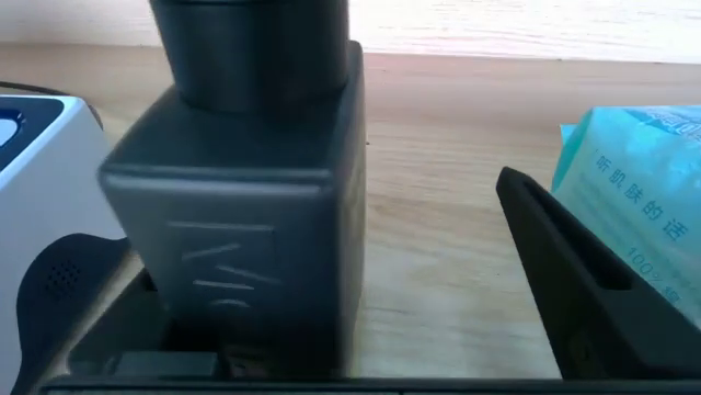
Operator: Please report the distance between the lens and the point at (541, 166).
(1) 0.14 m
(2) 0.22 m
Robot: 2
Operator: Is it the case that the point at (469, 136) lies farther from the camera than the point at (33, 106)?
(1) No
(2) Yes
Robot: 2
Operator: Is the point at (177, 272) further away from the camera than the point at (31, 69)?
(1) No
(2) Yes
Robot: 1
